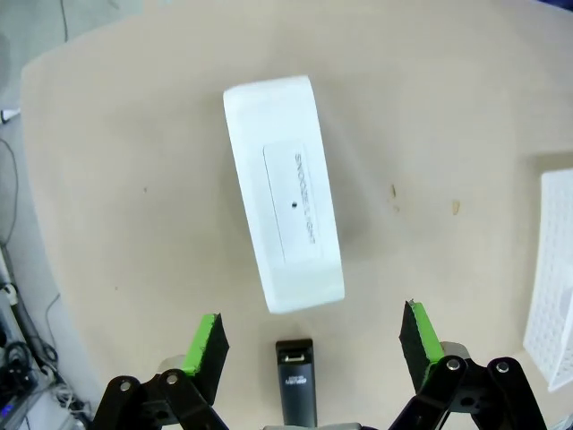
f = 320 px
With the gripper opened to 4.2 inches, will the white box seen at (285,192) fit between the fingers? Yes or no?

yes

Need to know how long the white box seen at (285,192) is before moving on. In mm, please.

129 millimetres

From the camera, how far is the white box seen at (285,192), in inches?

6.6 inches

